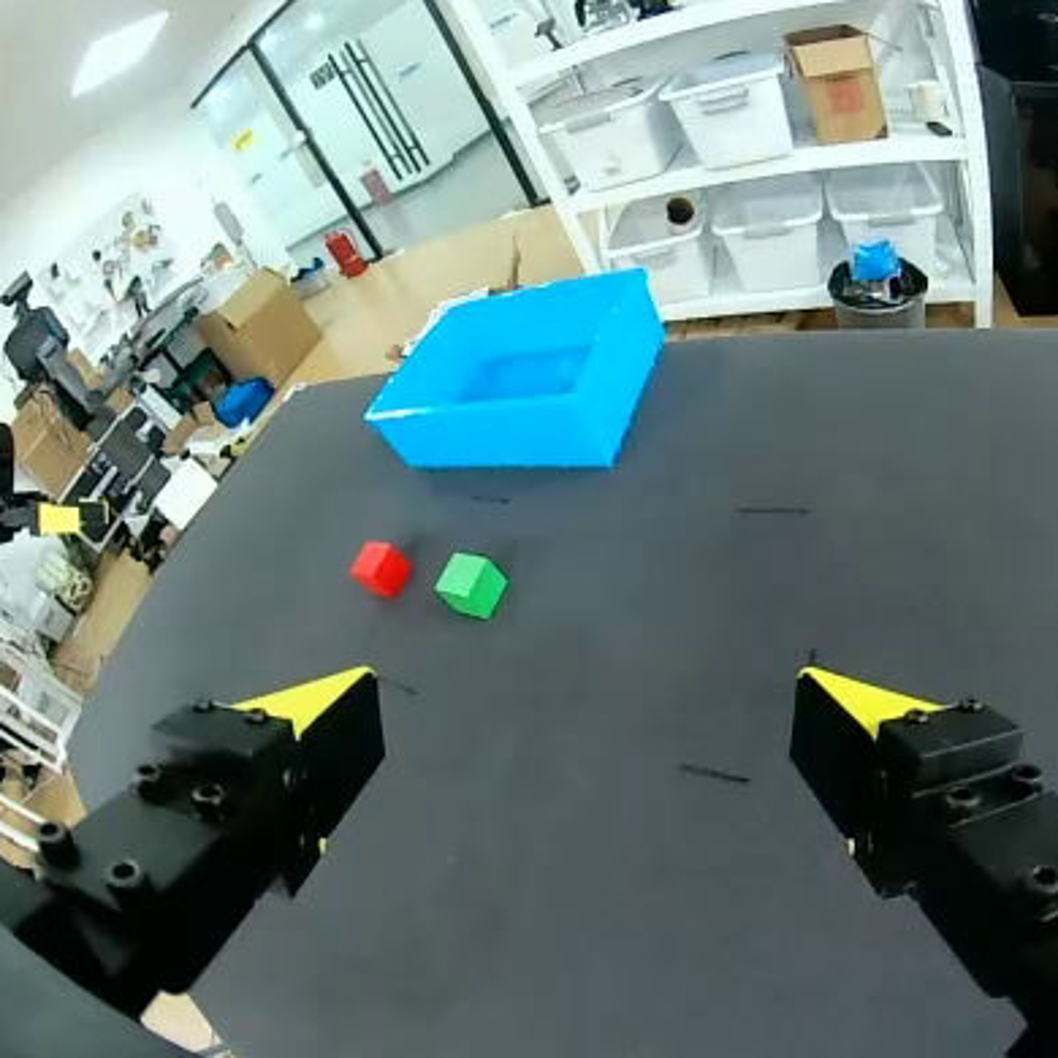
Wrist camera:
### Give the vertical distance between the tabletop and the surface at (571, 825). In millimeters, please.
0

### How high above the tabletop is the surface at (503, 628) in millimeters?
0

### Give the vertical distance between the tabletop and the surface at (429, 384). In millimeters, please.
42

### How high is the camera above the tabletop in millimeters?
274

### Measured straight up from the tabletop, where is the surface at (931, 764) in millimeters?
192

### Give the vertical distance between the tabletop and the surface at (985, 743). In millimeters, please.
189

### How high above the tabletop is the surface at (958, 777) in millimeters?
187

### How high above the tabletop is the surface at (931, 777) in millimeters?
190

